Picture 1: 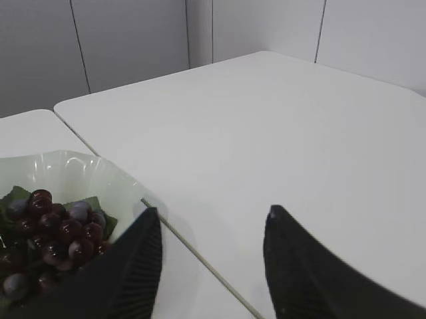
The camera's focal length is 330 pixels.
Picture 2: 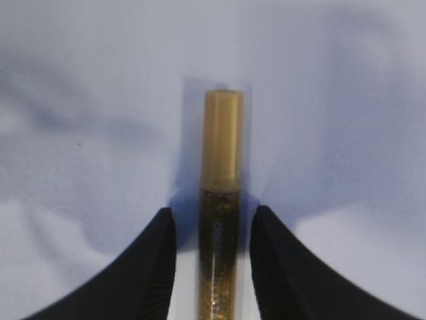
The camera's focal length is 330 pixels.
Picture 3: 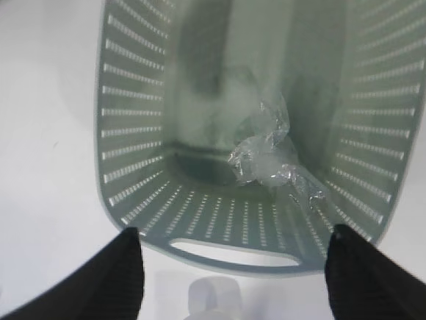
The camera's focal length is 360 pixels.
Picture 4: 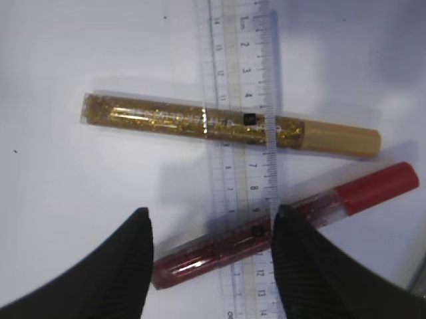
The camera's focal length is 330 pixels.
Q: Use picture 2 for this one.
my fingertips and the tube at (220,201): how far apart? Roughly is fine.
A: It measures 16 mm.
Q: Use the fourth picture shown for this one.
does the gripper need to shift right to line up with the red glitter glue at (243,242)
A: yes
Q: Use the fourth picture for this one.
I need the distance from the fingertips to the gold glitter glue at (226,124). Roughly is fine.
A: The gap is 42 mm.
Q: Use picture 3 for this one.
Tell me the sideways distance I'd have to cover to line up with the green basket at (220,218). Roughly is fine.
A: 6 mm to the left.
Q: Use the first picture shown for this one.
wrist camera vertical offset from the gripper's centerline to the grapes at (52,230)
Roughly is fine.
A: You need 101 mm down.
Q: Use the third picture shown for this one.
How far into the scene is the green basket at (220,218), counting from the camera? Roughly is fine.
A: Depth: 231 mm.
